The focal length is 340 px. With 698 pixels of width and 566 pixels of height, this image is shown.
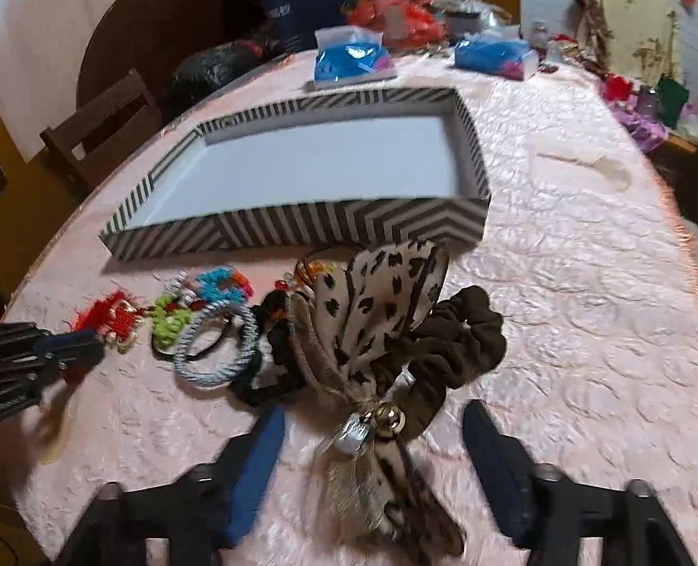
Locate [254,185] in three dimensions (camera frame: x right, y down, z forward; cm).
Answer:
(-8.9, -9.4, 30.3)

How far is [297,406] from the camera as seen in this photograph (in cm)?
15.9

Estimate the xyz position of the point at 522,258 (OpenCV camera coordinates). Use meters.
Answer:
(0.110, -0.018, 0.196)

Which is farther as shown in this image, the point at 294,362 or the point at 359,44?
the point at 359,44

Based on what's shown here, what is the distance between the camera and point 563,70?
51.6cm

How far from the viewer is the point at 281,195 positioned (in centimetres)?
28.0

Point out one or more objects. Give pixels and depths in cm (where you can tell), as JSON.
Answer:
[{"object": "leopard bow scrunchie", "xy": [381, 315], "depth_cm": 13.2}, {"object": "wooden chair", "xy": [103, 118]}, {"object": "brown scrunchie", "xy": [463, 347], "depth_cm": 14.4}]

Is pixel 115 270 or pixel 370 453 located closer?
pixel 370 453

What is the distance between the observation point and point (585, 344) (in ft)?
0.489

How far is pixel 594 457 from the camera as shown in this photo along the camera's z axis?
0.363 feet

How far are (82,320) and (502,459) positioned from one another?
322 millimetres

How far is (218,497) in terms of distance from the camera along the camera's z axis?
6.2cm

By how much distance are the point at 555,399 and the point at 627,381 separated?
49 millimetres

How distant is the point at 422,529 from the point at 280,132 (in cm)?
40.8

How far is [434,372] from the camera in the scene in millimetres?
135

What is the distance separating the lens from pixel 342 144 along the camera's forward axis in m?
0.324

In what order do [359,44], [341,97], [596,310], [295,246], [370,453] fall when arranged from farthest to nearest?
[359,44]
[341,97]
[295,246]
[596,310]
[370,453]

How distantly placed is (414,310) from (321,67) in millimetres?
510
